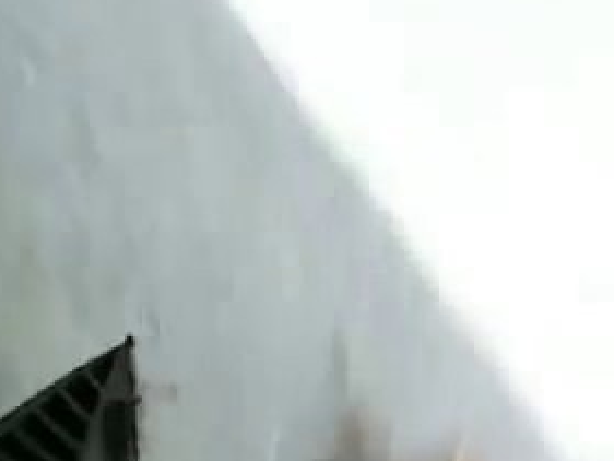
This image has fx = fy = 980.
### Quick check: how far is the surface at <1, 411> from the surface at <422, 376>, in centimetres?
32 centimetres.

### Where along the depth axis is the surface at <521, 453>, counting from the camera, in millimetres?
634 millimetres.

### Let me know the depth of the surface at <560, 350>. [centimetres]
69 centimetres.

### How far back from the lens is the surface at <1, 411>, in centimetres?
25 centimetres.

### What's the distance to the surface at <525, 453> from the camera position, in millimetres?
638 millimetres.

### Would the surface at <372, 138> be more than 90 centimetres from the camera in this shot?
Nope.

